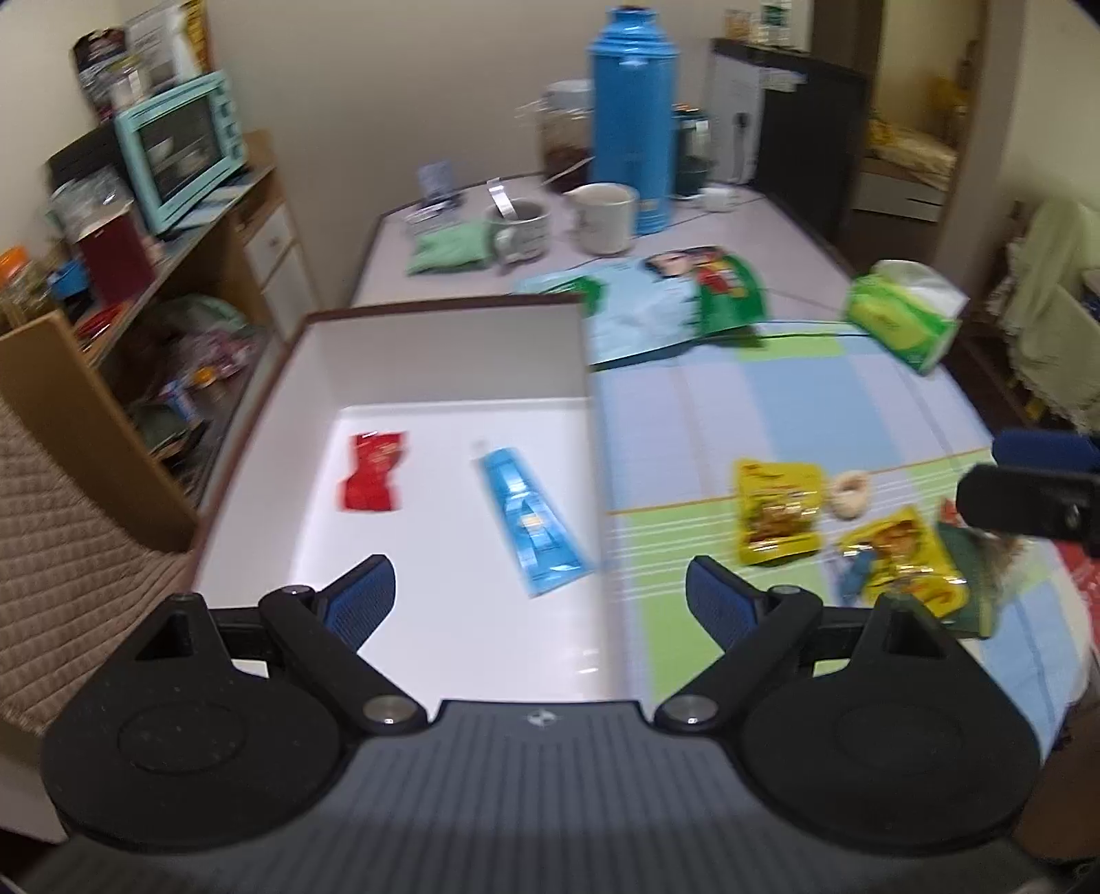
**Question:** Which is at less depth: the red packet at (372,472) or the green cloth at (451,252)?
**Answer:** The red packet

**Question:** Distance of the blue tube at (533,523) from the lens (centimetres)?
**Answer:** 37.9 centimetres

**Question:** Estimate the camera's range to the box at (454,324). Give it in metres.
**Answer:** 0.423 metres

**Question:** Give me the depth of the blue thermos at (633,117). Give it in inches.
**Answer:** 23.4 inches

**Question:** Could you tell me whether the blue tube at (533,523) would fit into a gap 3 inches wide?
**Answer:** Yes

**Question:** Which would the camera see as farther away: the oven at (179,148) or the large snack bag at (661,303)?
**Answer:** The oven

